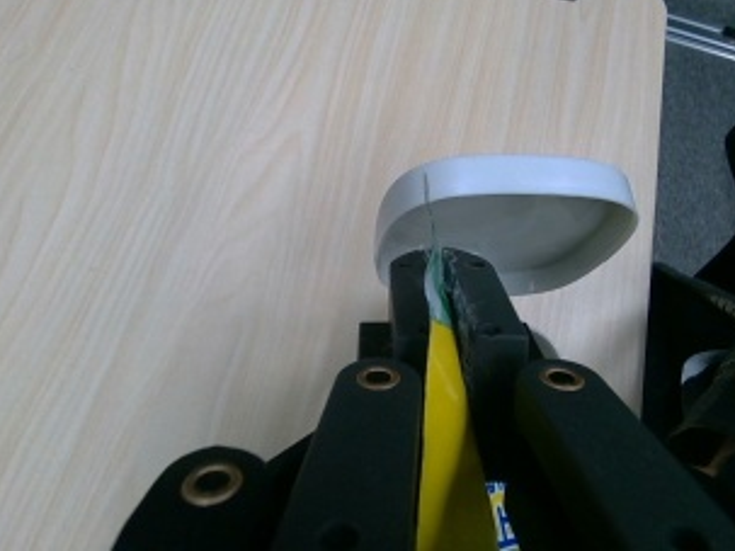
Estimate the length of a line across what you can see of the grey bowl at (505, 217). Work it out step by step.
Real span ≈ 7.2 cm
Edges: (377, 225), (634, 225)
Span in pixels = 634 - 377 = 257 px
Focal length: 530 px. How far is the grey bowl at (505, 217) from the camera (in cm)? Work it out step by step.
Depth = focal length · real span / span in pixels = 530 · 7.2 / 257 = 14.8 cm
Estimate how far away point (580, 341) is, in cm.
31.0
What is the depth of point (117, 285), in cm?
29.2
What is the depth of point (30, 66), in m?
0.33
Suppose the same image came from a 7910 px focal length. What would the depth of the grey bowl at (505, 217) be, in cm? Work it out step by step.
Depth = focal length · real span / span in pixels = 7910 · 7.2 / 257 = 221.6 cm
